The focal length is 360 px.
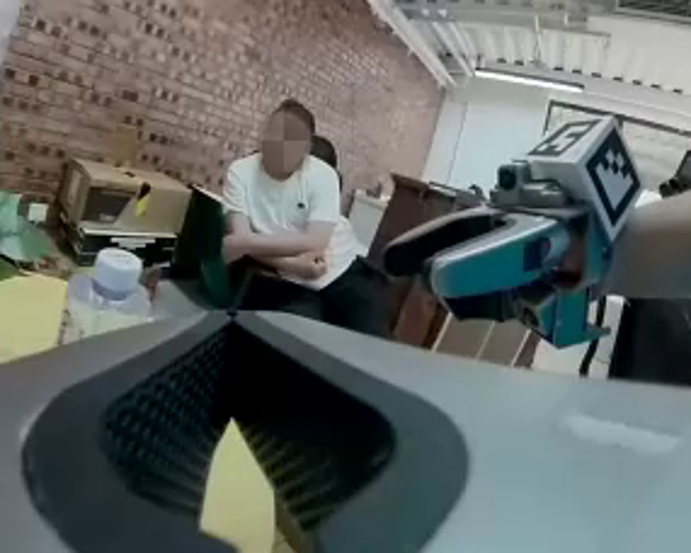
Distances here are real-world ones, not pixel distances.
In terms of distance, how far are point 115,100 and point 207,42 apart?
30.23 inches

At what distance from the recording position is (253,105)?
2504mm

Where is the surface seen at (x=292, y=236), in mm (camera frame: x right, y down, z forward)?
(-219, -162, 1554)

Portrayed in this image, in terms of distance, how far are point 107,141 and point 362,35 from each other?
9.338 feet

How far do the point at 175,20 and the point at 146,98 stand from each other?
0.536 metres

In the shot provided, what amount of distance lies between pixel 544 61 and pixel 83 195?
5.683m

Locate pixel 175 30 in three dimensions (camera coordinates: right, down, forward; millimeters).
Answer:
(-971, -1455, 1680)

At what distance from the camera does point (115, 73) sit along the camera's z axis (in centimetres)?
151.9

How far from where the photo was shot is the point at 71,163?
1.514m

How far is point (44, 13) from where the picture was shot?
1034mm

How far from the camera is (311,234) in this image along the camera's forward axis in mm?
1587

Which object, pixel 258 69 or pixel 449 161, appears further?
pixel 449 161

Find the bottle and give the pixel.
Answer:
[98,297]

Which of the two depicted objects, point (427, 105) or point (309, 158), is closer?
point (309, 158)

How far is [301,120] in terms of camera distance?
58.91 inches

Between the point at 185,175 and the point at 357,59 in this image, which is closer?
the point at 185,175

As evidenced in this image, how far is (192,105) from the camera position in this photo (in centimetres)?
205.9

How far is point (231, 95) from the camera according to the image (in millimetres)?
2287
